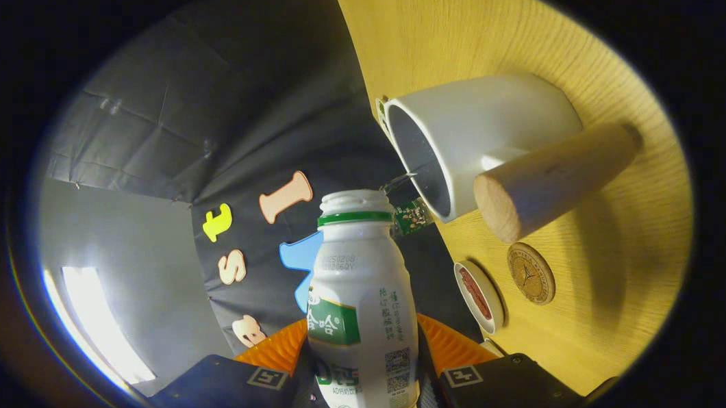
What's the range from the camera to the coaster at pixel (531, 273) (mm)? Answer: Around 194 millimetres.
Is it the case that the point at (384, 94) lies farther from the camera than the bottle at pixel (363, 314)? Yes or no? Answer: yes
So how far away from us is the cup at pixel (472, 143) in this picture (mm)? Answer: That's 83 millimetres.
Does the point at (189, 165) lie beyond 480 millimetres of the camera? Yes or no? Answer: yes
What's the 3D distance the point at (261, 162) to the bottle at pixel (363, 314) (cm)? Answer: Estimated: 112.9 centimetres.
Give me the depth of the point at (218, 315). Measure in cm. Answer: Around 97.8 centimetres.
